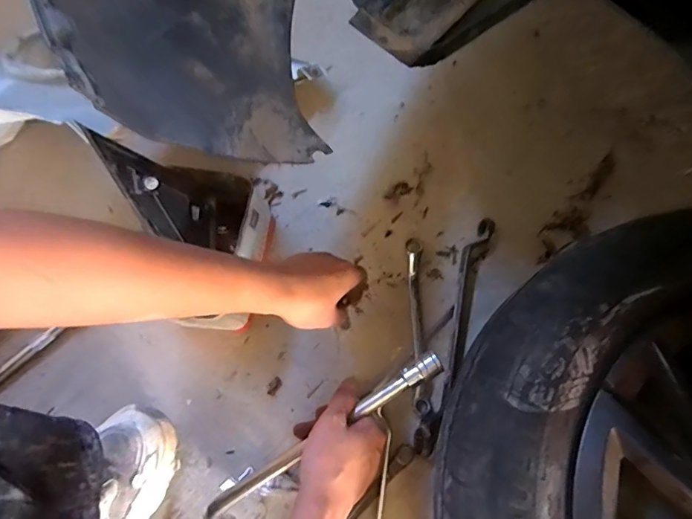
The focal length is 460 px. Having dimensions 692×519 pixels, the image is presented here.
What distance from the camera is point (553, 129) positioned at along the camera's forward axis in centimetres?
65.0

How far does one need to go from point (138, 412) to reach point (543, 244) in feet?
1.744

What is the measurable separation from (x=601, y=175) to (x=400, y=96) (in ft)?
1.030

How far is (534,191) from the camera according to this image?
0.624 m

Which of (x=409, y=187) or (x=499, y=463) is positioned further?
(x=409, y=187)

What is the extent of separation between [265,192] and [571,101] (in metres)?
0.476

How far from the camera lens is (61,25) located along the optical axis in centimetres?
27.3

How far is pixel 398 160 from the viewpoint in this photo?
0.653 m

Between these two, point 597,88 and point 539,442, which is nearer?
point 539,442

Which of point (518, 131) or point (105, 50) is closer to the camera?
point (105, 50)

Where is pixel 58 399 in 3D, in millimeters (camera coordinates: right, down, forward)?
(-342, 168, 586)

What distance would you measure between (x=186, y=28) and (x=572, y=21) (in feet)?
2.068

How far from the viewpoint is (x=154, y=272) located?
0.313 metres

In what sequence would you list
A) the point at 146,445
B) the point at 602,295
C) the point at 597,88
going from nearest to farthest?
the point at 602,295 → the point at 146,445 → the point at 597,88

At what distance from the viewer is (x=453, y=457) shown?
1.280ft

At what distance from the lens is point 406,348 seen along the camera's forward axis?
563 millimetres

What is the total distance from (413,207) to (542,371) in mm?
314

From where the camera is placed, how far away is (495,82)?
678 millimetres

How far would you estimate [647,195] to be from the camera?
599 millimetres

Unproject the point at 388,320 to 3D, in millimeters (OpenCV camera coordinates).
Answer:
(55, 77, 580)

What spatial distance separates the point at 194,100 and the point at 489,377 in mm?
321

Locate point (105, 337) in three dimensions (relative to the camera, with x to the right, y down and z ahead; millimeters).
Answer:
(-300, 99, 609)

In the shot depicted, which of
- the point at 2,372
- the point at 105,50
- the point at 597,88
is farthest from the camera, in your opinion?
the point at 597,88
